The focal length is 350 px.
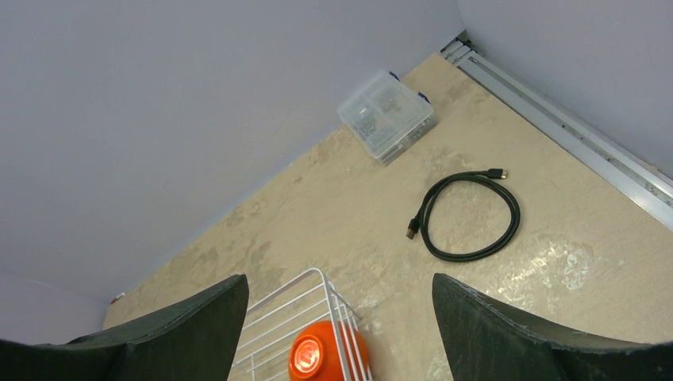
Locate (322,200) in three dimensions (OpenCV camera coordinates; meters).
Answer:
(-0.040, 0.011, 0.690)

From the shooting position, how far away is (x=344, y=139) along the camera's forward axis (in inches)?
29.60

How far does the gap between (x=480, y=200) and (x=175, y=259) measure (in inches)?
30.18

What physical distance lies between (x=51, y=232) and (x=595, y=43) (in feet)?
3.56

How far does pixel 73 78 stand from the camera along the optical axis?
600 mm

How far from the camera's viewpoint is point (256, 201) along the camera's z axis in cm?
82.1

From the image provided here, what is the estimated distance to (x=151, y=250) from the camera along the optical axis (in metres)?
0.91

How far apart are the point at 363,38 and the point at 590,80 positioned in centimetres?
40.4

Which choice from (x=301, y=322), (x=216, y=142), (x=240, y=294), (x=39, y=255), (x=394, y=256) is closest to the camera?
(x=240, y=294)

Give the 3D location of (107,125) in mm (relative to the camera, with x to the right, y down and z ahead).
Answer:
(-460, -136, 666)

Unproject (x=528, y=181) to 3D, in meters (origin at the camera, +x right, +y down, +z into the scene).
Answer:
(0.254, -0.018, 0.469)

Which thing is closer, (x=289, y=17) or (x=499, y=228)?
(x=499, y=228)

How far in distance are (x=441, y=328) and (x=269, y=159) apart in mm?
727

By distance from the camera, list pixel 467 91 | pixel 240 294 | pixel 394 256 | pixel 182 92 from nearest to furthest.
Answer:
pixel 240 294, pixel 394 256, pixel 467 91, pixel 182 92

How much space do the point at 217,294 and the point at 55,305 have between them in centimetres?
108.1

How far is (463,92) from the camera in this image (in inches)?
24.58

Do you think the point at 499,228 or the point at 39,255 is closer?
the point at 499,228

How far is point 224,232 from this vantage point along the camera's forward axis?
2.726 ft

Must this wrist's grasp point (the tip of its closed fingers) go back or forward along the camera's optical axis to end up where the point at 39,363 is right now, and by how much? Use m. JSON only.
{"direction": "back", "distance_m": 0.100}

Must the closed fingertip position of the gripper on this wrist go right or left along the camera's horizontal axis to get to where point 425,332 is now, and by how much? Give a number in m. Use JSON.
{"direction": "right", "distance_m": 0.110}

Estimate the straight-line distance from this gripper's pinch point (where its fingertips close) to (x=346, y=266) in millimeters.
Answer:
434

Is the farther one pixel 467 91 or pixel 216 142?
pixel 216 142

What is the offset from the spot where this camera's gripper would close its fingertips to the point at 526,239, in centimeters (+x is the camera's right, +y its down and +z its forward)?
(23.5, 2.0, 28.6)

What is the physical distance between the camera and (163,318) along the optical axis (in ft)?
0.29

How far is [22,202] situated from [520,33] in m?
1.01

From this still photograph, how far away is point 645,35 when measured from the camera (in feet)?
1.05

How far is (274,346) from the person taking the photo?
56.9 cm
